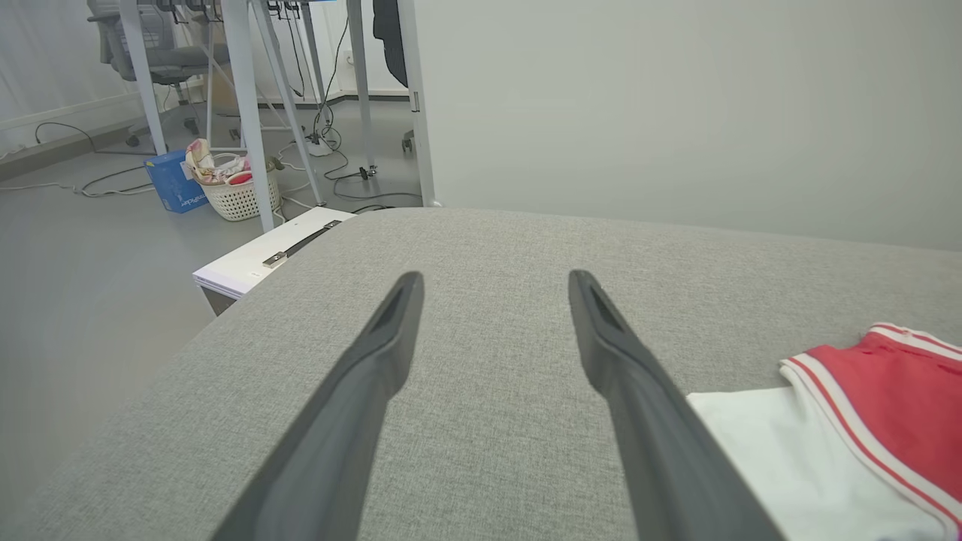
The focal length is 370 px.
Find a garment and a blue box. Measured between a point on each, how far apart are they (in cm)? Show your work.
Garment: pixel (839, 442), depth: about 19.0 cm
Blue box: pixel (178, 188), depth: about 132.1 cm
Difference in the image plane: about 135.6 cm
Depth difference = 132.1 - 19.0 = 113.1 cm
Straight-line distance = sqrt(difference in the image plane^2 + depth difference^2) = sqrt(135.6^2 + 113.1^2) = 176.6 cm
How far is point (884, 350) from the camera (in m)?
0.23
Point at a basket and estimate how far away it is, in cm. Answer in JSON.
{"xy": [231, 197], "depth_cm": 123.9}
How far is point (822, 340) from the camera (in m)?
0.25
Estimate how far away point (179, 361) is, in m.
0.28
